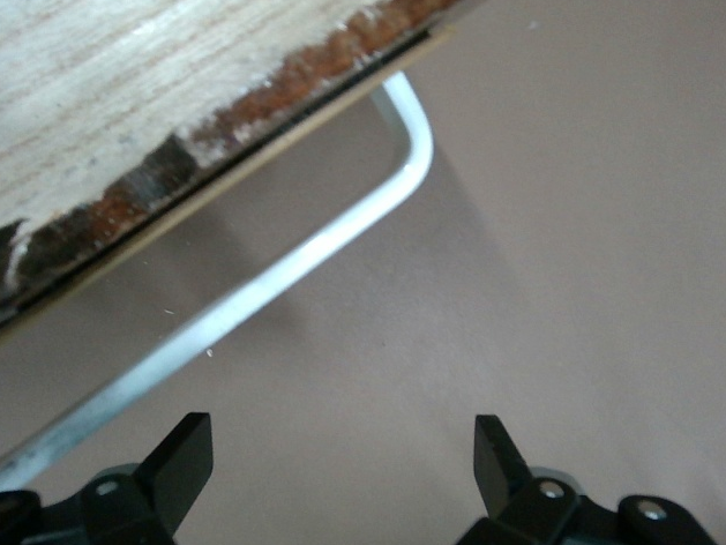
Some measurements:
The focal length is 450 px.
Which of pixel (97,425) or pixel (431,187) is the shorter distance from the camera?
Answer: Pixel (97,425)
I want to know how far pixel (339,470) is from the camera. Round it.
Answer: About 11 inches
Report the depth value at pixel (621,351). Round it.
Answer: About 13 inches
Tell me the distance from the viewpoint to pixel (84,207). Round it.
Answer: About 4 inches
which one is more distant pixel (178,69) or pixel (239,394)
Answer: Pixel (239,394)
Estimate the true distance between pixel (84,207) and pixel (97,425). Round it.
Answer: About 2 inches
